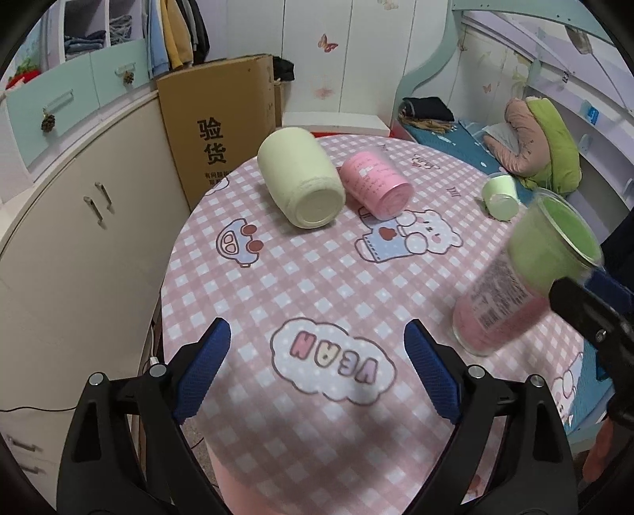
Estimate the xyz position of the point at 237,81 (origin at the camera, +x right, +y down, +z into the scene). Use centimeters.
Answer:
(-28.7, -63.0, 68.1)

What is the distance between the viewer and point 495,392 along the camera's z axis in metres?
0.05

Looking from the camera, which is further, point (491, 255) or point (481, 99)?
point (481, 99)

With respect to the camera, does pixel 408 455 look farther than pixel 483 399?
Yes

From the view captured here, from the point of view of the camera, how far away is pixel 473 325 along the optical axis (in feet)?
0.52

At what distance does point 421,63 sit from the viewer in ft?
3.71

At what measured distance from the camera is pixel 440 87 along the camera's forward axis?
49.04 inches

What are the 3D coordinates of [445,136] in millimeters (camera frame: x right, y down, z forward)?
(797, -745, 1240)

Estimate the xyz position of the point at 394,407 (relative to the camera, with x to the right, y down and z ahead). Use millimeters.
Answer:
(57, 111, 147)

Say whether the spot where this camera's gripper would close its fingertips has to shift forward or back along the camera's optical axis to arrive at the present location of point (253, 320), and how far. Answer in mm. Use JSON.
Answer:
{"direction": "forward", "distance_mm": 59}

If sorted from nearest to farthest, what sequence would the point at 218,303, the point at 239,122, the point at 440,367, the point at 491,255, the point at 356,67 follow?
the point at 440,367 → the point at 218,303 → the point at 491,255 → the point at 239,122 → the point at 356,67

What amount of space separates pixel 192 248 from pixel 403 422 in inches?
9.95

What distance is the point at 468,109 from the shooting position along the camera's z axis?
1.35m

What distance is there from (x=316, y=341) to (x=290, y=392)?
0.04 metres

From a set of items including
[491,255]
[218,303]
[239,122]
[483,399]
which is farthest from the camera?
[239,122]

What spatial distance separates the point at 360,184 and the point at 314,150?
61mm

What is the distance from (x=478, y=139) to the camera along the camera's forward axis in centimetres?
128.8

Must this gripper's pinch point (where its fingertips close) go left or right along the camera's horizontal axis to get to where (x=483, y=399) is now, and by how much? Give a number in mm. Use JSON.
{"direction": "right", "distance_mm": 52}

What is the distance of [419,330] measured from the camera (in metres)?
0.10

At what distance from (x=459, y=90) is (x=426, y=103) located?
1.468ft

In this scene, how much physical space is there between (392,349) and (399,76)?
1712mm

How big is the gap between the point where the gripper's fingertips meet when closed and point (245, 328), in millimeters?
82

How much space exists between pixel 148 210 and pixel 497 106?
2.39 metres

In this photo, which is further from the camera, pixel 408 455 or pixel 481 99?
pixel 481 99

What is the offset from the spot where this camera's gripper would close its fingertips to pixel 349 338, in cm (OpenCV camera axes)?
(2.5, 3.1, 5.3)

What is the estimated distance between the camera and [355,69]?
3.964 feet

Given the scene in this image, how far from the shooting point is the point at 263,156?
0.825ft
